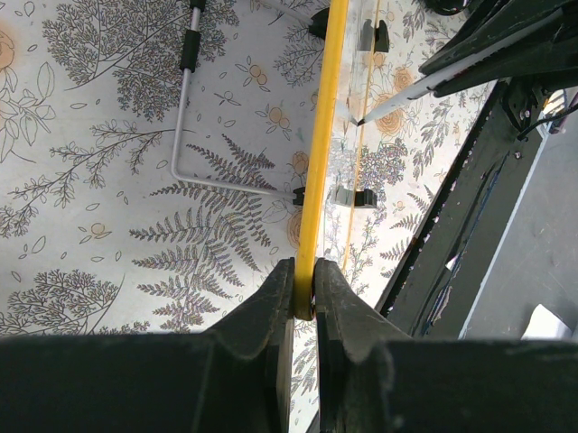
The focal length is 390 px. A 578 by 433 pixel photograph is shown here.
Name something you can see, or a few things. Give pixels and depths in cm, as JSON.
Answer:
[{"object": "metal stand leg", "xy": [178, 135], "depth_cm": 27.8}]

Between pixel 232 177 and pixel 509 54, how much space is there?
198 millimetres

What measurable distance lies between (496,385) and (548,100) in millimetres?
638

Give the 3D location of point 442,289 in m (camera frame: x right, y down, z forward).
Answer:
(0.177, 0.083, 0.433)

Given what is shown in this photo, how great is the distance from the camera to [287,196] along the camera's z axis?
0.33 m

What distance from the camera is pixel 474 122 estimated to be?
458 mm

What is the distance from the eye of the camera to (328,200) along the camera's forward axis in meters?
0.15

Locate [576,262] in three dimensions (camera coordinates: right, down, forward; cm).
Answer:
(48.6, 7.8, 61.7)

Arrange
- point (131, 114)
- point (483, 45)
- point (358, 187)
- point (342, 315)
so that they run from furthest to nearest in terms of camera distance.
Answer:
point (358, 187)
point (131, 114)
point (483, 45)
point (342, 315)

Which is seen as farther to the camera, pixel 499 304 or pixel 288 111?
pixel 499 304

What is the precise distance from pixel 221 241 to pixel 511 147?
0.42m

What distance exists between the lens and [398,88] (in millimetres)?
390

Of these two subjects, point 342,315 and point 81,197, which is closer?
point 342,315

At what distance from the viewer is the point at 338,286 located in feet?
0.37

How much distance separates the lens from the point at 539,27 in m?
0.19

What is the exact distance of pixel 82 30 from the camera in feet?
0.81

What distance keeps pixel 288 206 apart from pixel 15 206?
18.3 cm

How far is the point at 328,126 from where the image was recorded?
12.5 centimetres
